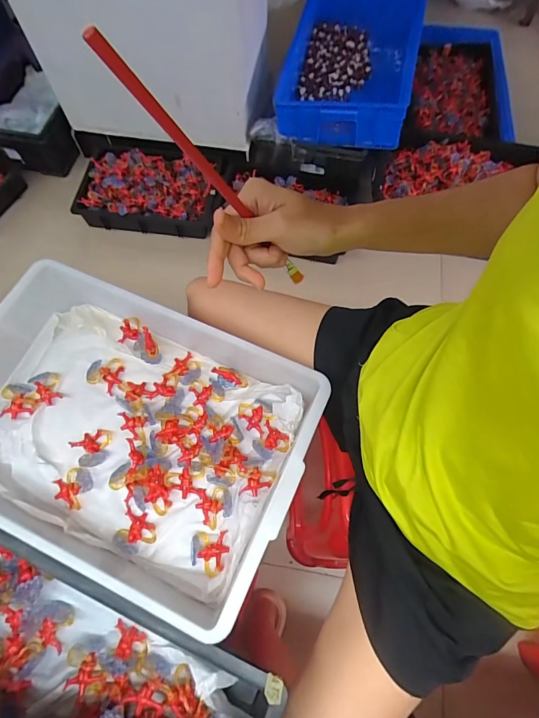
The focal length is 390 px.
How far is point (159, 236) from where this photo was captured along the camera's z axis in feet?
4.600

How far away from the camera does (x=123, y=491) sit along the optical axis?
22.40 inches

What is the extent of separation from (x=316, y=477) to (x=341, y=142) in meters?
1.070

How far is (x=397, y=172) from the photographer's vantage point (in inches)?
49.89

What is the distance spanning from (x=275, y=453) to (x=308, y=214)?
1.248ft

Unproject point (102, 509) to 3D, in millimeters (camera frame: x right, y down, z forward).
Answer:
(-243, 220, 562)

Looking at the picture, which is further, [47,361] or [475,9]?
[475,9]

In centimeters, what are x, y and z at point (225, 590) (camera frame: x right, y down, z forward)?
(-5.8, 30.7, 51.2)

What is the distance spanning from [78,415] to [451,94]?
5.621ft

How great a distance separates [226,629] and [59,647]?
0.817 feet

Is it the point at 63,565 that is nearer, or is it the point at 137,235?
the point at 63,565

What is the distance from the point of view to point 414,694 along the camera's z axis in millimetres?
430

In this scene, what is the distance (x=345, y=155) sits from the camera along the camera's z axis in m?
1.309

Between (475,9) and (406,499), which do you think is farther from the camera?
(475,9)

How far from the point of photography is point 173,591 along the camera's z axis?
0.497 meters

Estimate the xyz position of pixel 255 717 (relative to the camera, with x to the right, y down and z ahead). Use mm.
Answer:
(-17, 426, 458)

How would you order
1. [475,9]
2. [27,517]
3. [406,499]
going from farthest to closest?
[475,9], [27,517], [406,499]

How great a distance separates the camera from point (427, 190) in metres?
1.234

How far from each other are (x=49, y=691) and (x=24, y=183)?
1.824 metres

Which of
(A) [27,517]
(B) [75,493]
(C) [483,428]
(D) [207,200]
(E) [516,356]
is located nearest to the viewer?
(E) [516,356]

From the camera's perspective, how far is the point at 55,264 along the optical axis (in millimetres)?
612

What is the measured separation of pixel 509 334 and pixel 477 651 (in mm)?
392

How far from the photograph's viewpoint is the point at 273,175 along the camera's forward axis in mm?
1406
